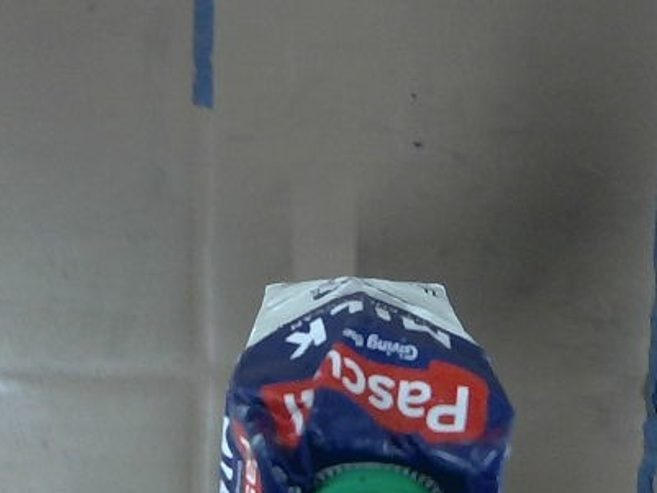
The actual distance between the surface at (592, 349) and the surface at (323, 187) is close to 164 mm.
Relative to the camera, the surface at (592, 349) sits at a depth of 399 mm.
The surface at (154, 66) is at a depth of 385 mm.
The camera's distance to the surface at (629, 236) comes out to 397 mm.
A straight line from the surface at (629, 236) to the surface at (154, 66) would be 258 mm long.
The estimated depth of the surface at (646, 318) from the camera is 399 mm.
